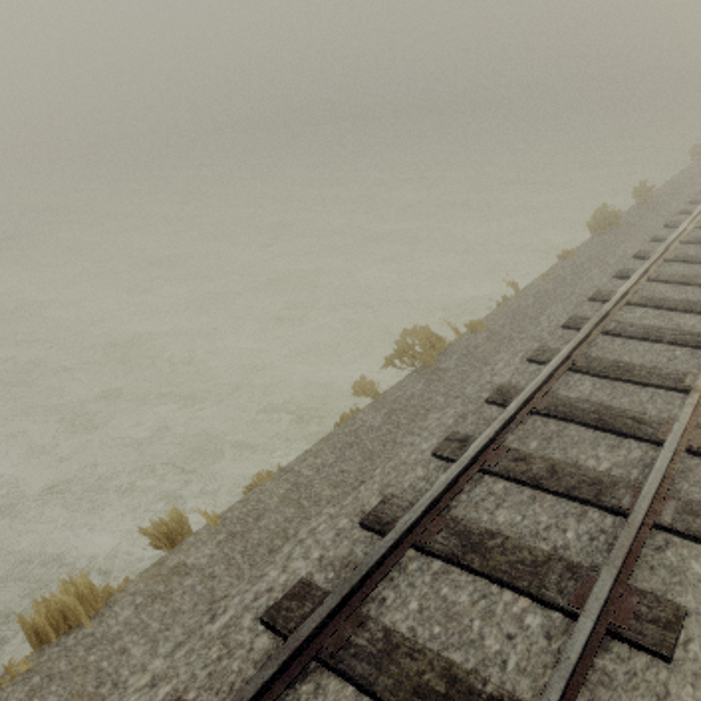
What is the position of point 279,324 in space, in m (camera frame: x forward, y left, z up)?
(14.66, 1.71, 0.64)

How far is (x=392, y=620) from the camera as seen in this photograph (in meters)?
5.34

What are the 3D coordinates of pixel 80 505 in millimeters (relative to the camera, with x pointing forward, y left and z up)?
(8275, 3599, -2035)

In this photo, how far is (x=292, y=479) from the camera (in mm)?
7315

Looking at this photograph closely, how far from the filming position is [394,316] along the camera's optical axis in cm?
1501

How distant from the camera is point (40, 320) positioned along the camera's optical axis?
50.1 feet

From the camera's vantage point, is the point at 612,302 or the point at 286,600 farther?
the point at 612,302

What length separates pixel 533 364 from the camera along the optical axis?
30.9 ft

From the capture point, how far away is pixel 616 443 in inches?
297

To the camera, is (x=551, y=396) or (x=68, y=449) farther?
(x=68, y=449)

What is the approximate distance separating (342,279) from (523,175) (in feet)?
57.7

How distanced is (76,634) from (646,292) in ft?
33.8

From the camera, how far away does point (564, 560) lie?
5.85m

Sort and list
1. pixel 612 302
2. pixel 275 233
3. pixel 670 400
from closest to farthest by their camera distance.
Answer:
pixel 670 400 < pixel 612 302 < pixel 275 233

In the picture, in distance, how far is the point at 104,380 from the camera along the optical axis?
1192 cm

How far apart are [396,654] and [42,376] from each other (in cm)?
976

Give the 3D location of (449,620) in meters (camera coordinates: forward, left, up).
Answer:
(5.34, -0.70, -2.02)

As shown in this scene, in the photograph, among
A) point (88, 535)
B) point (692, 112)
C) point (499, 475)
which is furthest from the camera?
point (692, 112)

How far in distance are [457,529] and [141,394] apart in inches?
277

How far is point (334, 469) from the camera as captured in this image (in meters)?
7.46

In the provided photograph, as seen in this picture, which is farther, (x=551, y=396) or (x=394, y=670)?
(x=551, y=396)

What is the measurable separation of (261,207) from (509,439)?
23.2 metres
